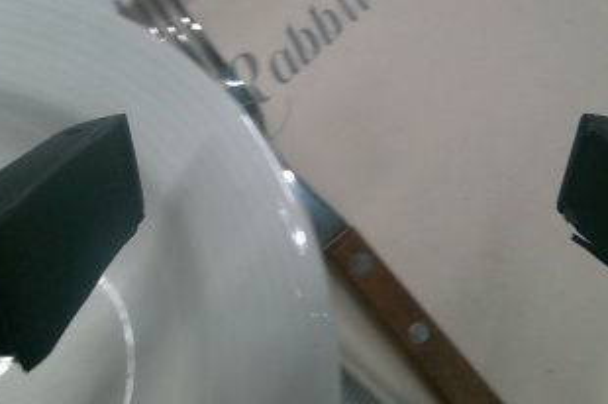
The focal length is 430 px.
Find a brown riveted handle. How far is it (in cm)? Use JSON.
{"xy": [457, 385], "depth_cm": 13.0}
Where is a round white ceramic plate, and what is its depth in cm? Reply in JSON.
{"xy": [201, 328], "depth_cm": 11.2}
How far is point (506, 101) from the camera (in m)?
0.175
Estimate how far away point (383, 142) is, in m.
0.160
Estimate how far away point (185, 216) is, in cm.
11.6
